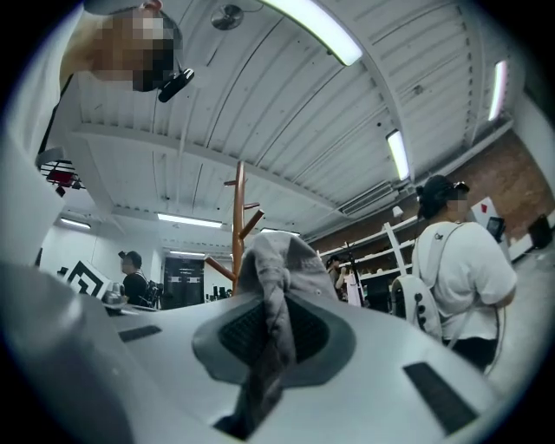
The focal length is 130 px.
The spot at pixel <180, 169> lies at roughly 1.60 m from the camera.
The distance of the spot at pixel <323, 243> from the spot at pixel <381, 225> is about 1.78 m.
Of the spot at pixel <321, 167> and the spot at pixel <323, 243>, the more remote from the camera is the spot at pixel <323, 243>.
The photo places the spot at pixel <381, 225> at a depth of 2.75 m.
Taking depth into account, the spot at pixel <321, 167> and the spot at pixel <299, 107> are 1.05 m apart.
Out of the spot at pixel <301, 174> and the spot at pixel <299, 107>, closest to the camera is the spot at pixel <299, 107>.
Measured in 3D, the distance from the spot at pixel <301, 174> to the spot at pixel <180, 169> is 1.90 m.
